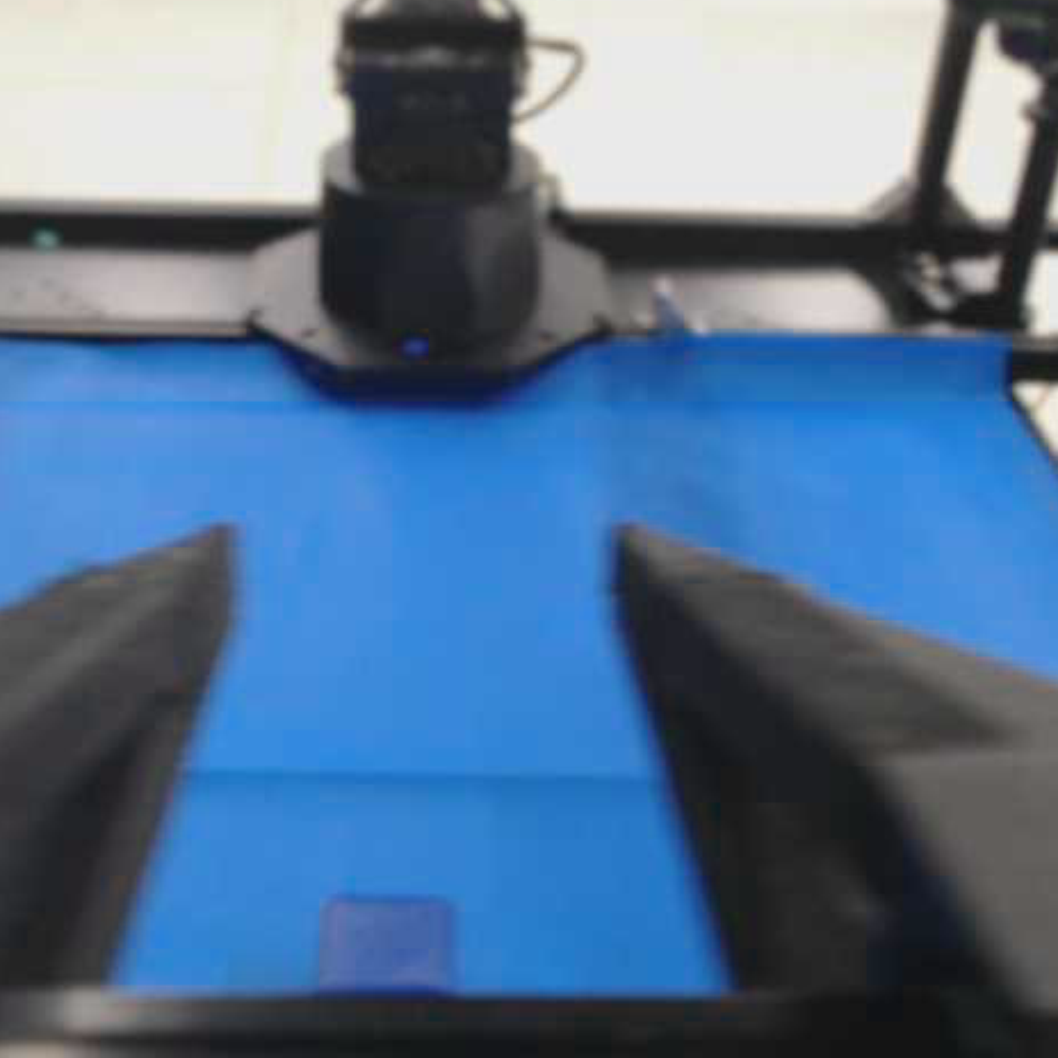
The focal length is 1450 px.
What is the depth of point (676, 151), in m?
2.526
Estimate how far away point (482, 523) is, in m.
0.650
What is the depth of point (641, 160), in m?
2.481
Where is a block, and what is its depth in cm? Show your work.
Location: (386, 942)
Opposite edges: (320, 942), (454, 942)
Span in the image = 454 − 320 = 134 px
Actual span ≈ 3.8 cm
Distance = focal length × actual span ÷ span in the image = 1450 × 3.8 ÷ 134 = 41.1 cm
